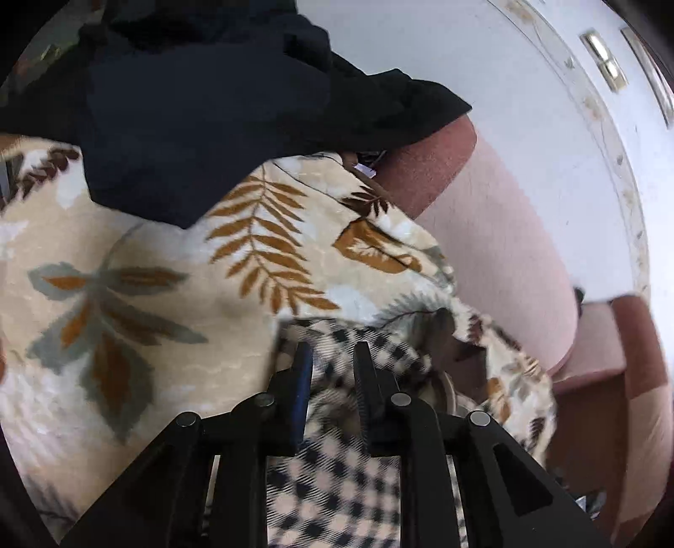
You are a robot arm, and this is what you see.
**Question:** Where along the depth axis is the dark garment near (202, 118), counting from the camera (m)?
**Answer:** 0.16

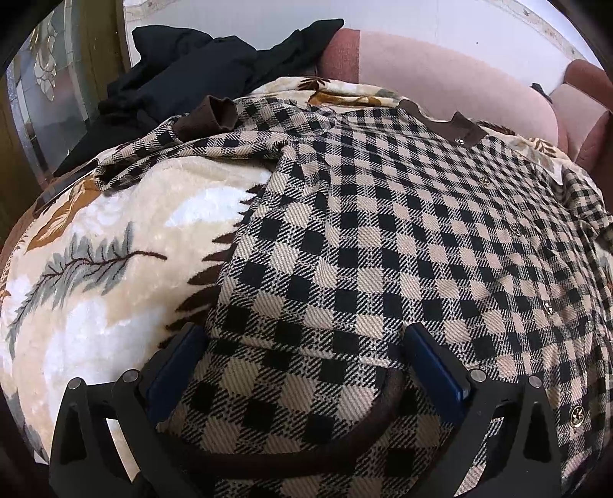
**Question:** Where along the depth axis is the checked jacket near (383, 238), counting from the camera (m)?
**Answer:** 0.15

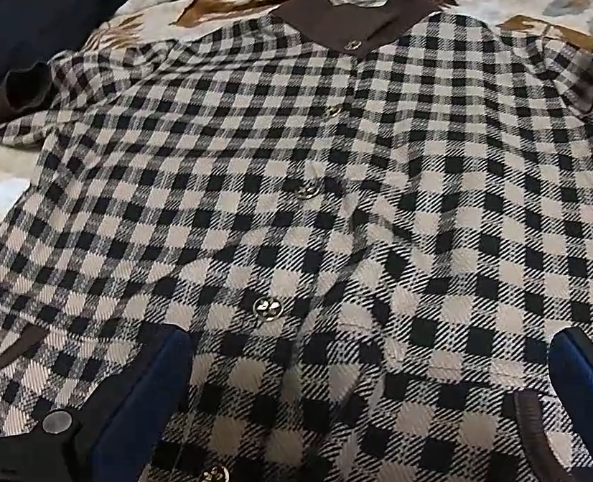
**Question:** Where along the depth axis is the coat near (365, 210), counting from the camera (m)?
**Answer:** 0.24

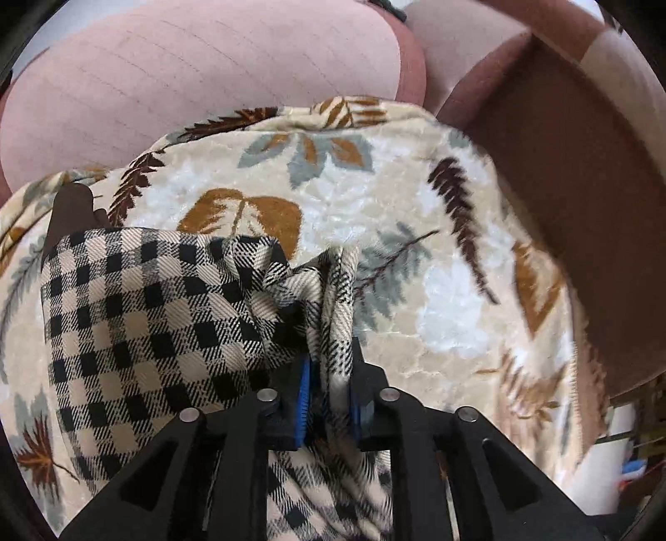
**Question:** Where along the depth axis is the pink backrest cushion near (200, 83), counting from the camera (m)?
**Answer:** 0.21

